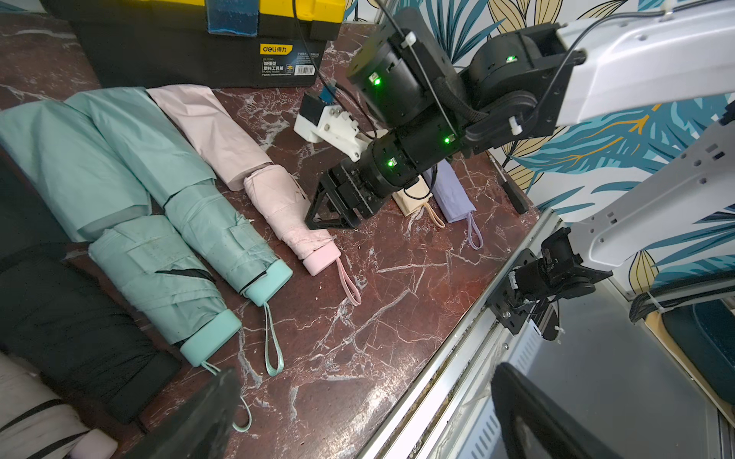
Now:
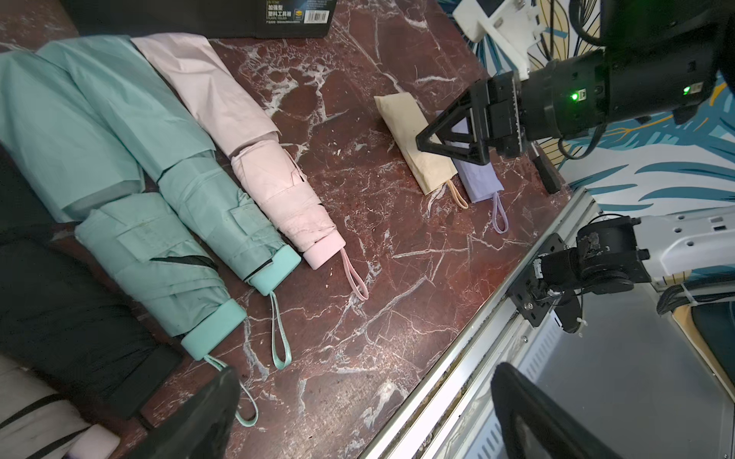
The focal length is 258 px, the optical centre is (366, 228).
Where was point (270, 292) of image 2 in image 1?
[264, 302]
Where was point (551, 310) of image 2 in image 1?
[529, 319]
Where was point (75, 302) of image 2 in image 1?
[86, 310]
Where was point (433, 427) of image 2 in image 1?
[422, 433]
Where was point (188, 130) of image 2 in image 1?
[192, 162]
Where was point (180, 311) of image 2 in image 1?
[181, 319]
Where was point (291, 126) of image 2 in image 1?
[283, 158]
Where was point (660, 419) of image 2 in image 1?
[645, 423]
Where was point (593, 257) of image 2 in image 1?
[554, 266]
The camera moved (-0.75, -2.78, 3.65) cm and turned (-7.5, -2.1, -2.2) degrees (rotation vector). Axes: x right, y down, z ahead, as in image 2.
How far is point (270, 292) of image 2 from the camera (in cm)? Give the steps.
In image 1: (264, 302)
Lens distortion: small
Without the rotation = (264, 302) rotated by (7.5, 2.1, 2.2) degrees = (275, 262)
Shift in y = 262 - 292 = -30 px
Pixels from centre = 262 - 228 = 34 px
Depth = (focal length * move down - pixels from centre * move ahead) / shift = (258 * (-2.78) - 34 * 3.65) / (-30) = (-717.24 - 124.1) / (-30) = -841.34 / (-30) = 28.0 cm
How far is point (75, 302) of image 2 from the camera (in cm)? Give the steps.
In image 1: (86, 310)
Lens distortion: small
Without the rotation = (86, 310) rotated by (7.5, 2.1, 2.2) degrees = (111, 262)
Shift in y = 262 - 302 = -40 px
Pixels from centre = 262 - 228 = 34 px
Depth = (focal length * move down - pixels from centre * move ahead) / shift = (258 * (-2.78) - 34 * 3.65) / (-40) = (-717.24 - 124.1) / (-40) = -841.34 / (-40) = 21.0 cm
